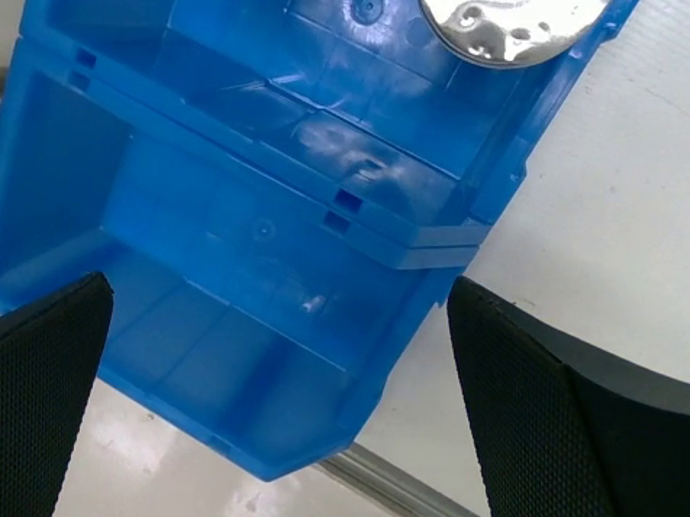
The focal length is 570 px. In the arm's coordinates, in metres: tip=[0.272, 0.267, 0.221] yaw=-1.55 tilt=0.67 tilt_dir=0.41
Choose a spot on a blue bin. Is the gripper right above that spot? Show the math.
Blue bin: at (274, 160)
Spot straight below the gripper: (354, 203)
Gap right in the picture ~ -0.035 m
Gap up in the picture ~ 0.017 m
Picture right, in the arm's axes = (cos(yaw), sin(yaw)) = (cos(-1.55), sin(-1.55)) = (0.021, -1.000)
Picture up, in the arm's axes = (-sin(yaw), cos(yaw)) = (1.000, 0.021)
Move = gap right * picture right + gap up * picture up = -0.035 * (0.021, -1.000) + 0.017 * (1.000, 0.021) = (0.016, 0.035) m
New position = tip + move = (0.272, 0.267) + (0.016, 0.035) = (0.288, 0.302) m
Distance to move = sqrt(0.016**2 + 0.035**2) = 0.038 m
Lined up (within 0.02 m)? 0.038 >= 0.02, so no
